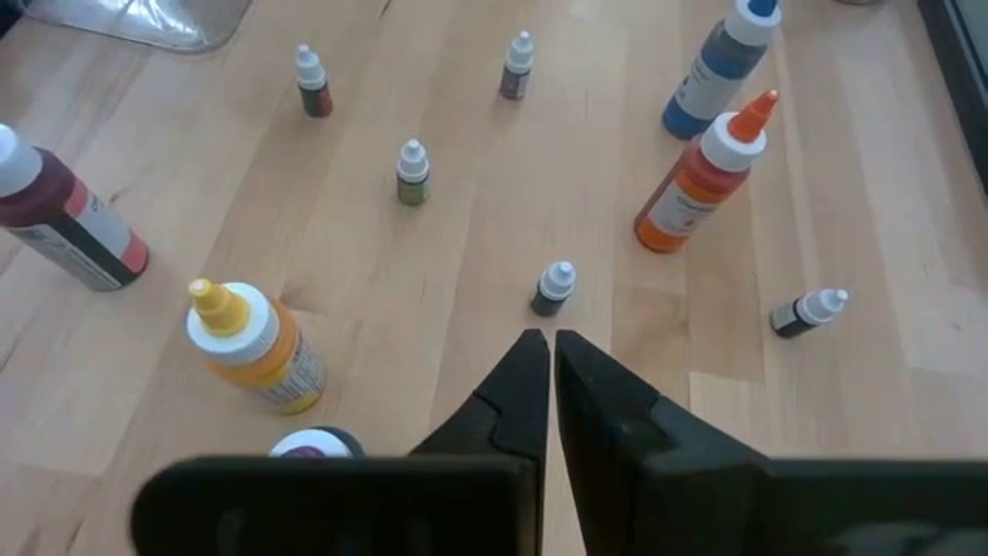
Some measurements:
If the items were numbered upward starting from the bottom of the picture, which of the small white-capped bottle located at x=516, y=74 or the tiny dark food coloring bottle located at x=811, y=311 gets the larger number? The small white-capped bottle
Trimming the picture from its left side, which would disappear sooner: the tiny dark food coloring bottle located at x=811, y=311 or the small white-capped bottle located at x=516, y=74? The small white-capped bottle
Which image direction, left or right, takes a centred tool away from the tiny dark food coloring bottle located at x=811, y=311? Left
